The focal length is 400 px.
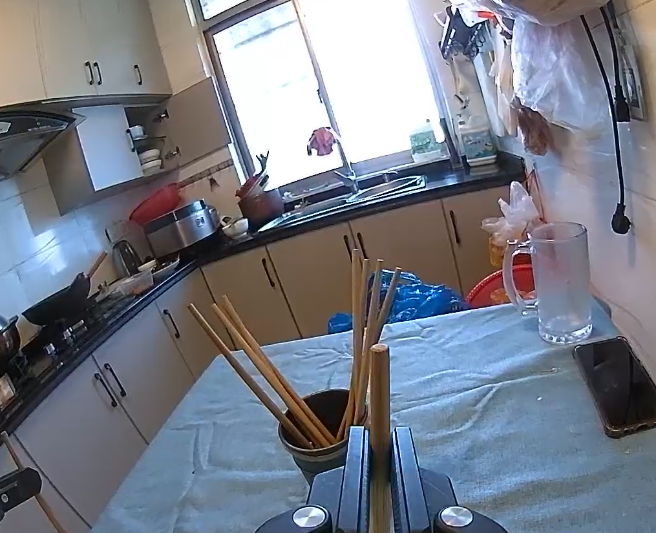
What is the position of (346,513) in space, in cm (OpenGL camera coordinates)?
(0.3, -5.3, -7.3)

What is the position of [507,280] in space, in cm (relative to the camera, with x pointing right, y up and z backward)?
(24.7, -1.4, -51.4)

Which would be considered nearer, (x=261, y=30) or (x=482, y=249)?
(x=482, y=249)

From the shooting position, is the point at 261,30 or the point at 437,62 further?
the point at 261,30

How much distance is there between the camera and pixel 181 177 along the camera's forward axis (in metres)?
2.22

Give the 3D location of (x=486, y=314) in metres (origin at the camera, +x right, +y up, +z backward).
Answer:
(0.254, -0.072, -0.597)

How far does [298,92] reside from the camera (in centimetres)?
207.4

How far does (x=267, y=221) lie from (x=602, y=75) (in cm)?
168.0

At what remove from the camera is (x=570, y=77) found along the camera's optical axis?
0.55 m

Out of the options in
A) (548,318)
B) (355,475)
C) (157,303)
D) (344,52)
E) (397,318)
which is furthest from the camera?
(344,52)

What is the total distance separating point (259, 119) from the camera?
7.121ft

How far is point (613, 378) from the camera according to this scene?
351mm

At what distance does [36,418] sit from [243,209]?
141.2 centimetres

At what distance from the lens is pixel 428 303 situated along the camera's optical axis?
0.82 metres

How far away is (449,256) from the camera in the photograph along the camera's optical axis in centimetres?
150.4

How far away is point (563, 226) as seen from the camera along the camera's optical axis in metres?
0.47

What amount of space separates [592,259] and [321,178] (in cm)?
158.7

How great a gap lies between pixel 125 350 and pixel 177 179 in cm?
129.2

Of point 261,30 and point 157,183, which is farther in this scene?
point 157,183

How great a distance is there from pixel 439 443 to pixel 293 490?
6.55 inches

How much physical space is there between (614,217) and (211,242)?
165.5 cm

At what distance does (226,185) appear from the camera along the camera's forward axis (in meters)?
2.19

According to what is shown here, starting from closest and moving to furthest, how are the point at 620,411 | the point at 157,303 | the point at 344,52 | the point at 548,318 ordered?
the point at 620,411
the point at 548,318
the point at 157,303
the point at 344,52
